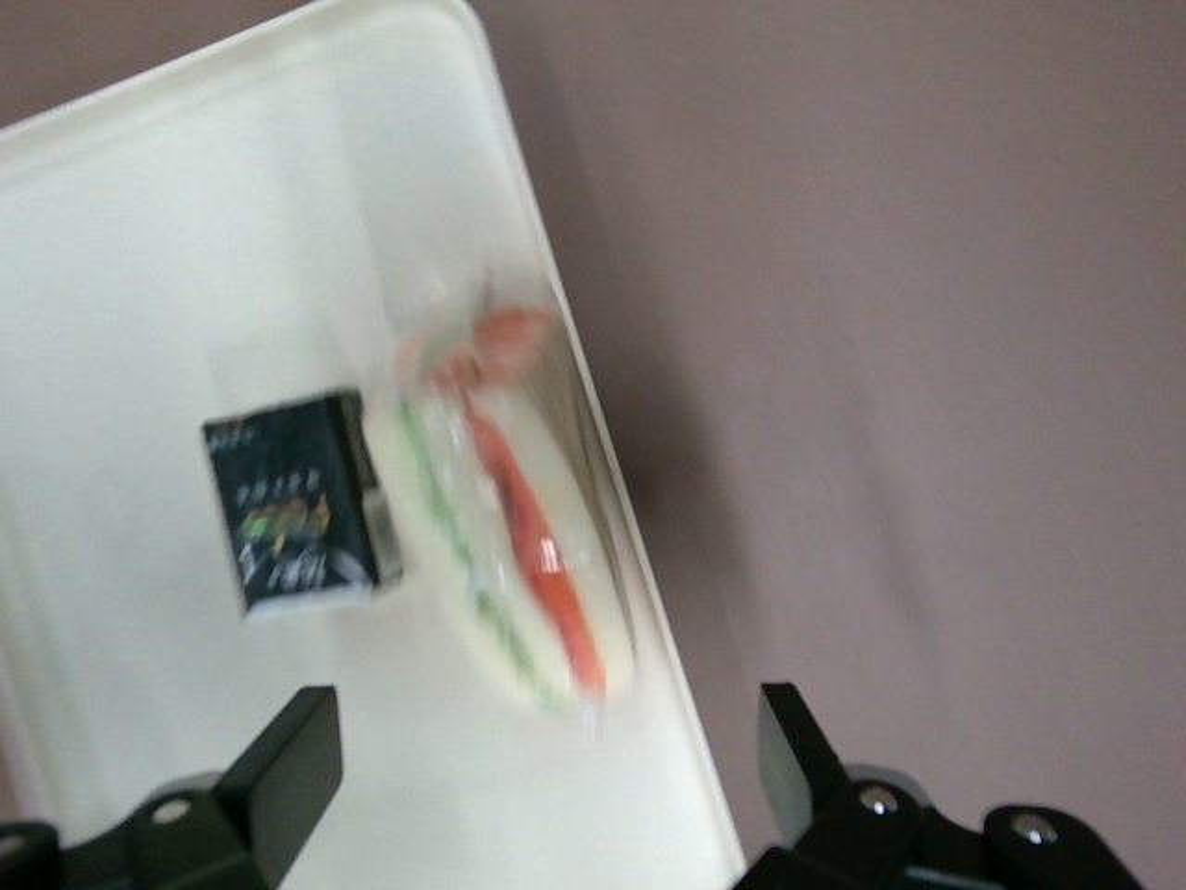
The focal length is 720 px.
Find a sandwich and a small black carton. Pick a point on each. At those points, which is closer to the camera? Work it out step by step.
Sandwich: pixel (512, 559), depth: about 20.4 cm
Small black carton: pixel (297, 503), depth: about 25.0 cm
Comparison: 20.4 < 25.0
Answer: sandwich
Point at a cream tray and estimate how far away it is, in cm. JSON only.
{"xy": [186, 279], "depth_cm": 28.3}
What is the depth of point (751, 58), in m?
0.257
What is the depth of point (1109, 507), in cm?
24.9
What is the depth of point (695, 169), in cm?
26.1
